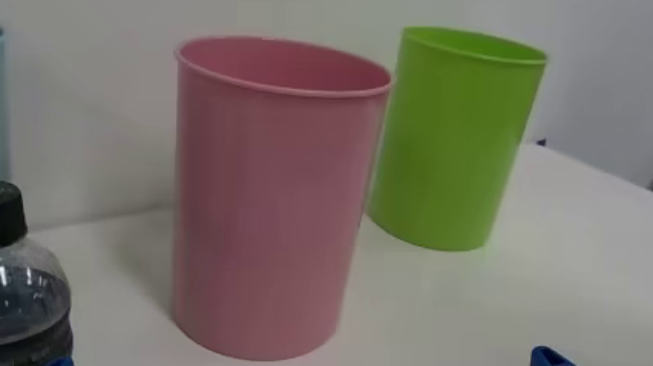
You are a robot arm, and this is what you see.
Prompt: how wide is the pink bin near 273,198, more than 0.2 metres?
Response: nope

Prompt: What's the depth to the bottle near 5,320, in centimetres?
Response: It's about 28.7 centimetres away.

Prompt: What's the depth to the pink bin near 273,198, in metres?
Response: Approximately 0.406 metres.

